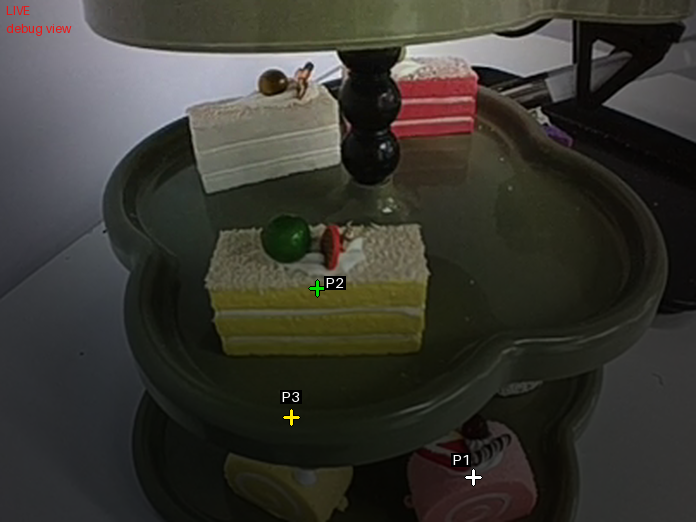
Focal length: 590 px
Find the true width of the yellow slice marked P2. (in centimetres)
4.1 centimeters.

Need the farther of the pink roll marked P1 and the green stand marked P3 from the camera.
The pink roll.

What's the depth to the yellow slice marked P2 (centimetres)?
17.1 centimeters.

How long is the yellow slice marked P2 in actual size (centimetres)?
6.5 centimeters.

